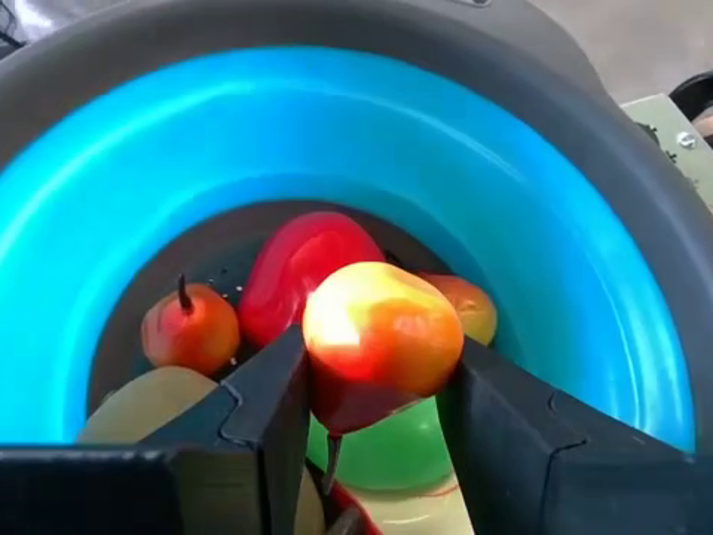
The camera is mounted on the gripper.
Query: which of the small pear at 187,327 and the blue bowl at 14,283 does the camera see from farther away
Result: The farther one is the small pear.
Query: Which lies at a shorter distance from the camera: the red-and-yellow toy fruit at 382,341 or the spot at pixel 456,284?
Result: That's the red-and-yellow toy fruit at 382,341.
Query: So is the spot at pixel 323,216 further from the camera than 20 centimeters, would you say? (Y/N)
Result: N.
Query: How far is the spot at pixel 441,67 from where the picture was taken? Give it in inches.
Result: Estimated at 5.7 inches.
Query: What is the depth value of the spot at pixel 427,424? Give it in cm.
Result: 13.1 centimeters from the camera.
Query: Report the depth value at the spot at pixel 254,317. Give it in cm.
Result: Somewhere near 15.7 centimeters.
